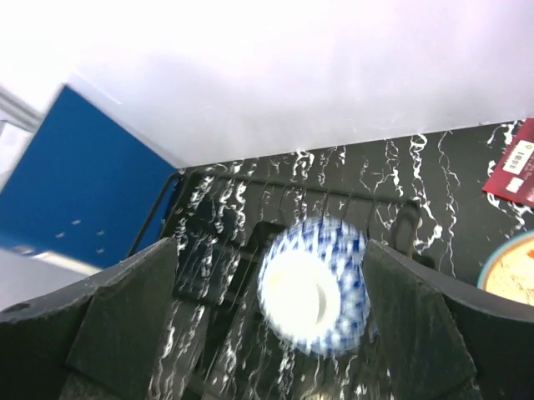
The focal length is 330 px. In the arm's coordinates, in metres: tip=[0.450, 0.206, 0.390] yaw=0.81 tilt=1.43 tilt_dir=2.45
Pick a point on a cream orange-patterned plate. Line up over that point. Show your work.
Cream orange-patterned plate: pixel (506, 275)
Where the gripper would land: (337, 302)
Offset right in the image ≈ 0.152 m
Offset up in the image ≈ 0.067 m
Image right, in the arm's axes = (cos(yaw), sin(yaw)) = (cos(0.81), sin(0.81)) = (0.689, 0.724)
Image up, in the arm's axes = (-sin(yaw), cos(yaw)) = (-0.724, 0.689)
Move = offset right × image right + offset up × image up = 0.152 × (0.689, 0.724) + 0.067 × (-0.724, 0.689) = (0.056, 0.156) m
Goal = tip + move = (0.450, 0.206) + (0.056, 0.156) = (0.506, 0.362) m
Distance to move = √(0.056² + 0.156²) = 0.166 m
Lined up to begin with (within 0.02 m)? 0.166 ≥ 0.02, so no
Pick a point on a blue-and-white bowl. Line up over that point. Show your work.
Blue-and-white bowl: pixel (312, 292)
Where the gripper would land: (337, 302)
Offset right in the image ≈ -0.015 m
Offset up in the image ≈ 0.007 m
Image right, in the arm's axes = (cos(yaw), sin(yaw)) = (cos(0.81), sin(0.81)) = (0.689, 0.724)
Image up, in the arm's axes = (-sin(yaw), cos(yaw)) = (-0.724, 0.689)
Move = offset right × image right + offset up × image up = -0.015 × (0.689, 0.724) + 0.007 × (-0.724, 0.689) = (-0.015, -0.006) m
Goal = tip + move = (0.450, 0.206) + (-0.015, -0.006) = (0.435, 0.200) m
Distance to move = √((-0.015)² + (-0.006)²) = 0.016 m
Lined up to begin with (within 0.02 m)? 0.016 < 0.02, so yes
